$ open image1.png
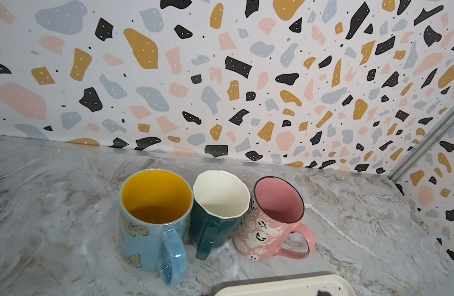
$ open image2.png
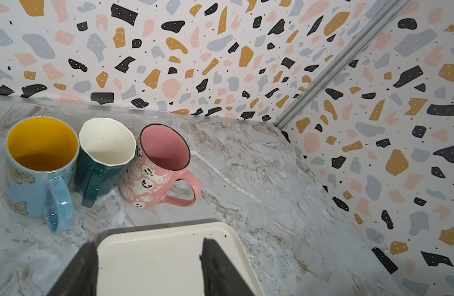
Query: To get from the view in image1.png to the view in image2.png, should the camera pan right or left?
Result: right
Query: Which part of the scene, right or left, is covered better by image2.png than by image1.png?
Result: right
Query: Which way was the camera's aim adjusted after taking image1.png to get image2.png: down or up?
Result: down
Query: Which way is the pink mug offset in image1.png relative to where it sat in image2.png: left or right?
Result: right
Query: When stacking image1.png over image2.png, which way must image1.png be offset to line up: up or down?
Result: up
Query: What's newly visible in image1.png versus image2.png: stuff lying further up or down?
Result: up
